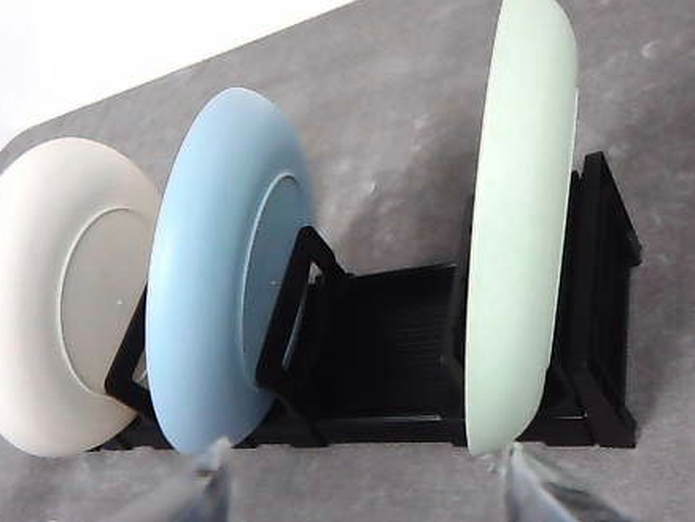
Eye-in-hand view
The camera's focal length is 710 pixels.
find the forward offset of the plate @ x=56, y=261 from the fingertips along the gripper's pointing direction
~27.9 cm
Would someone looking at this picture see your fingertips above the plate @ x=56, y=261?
no
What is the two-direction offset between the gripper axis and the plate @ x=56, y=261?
17.7 cm left, 4.1 cm down
